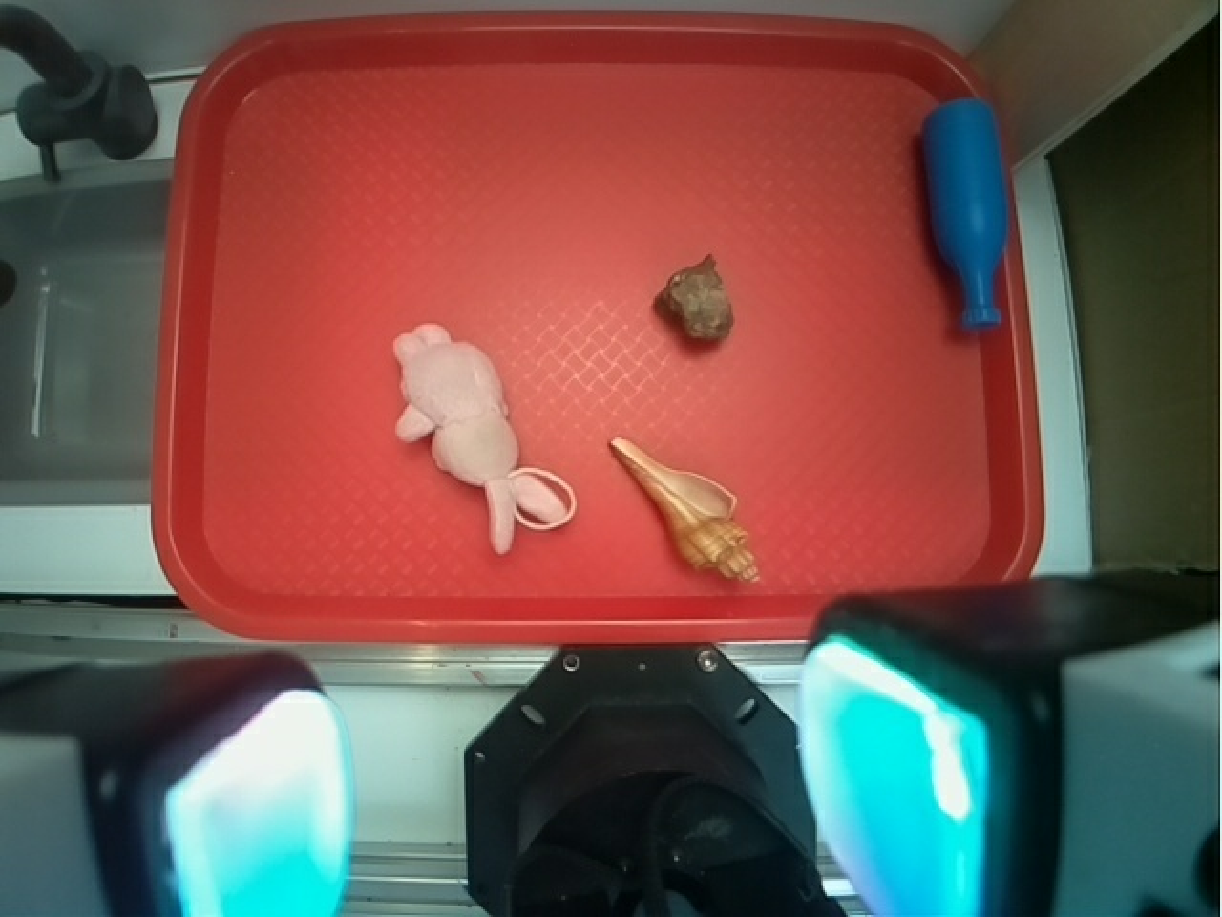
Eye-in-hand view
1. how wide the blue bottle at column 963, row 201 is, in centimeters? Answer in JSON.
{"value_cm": 3.4}
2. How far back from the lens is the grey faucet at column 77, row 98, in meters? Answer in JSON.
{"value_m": 0.261}
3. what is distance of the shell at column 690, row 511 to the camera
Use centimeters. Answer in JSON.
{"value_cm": 27.2}
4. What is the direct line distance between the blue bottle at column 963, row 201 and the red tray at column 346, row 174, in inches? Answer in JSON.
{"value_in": 11.6}
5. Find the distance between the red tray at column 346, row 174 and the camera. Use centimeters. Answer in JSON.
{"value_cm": 29.9}
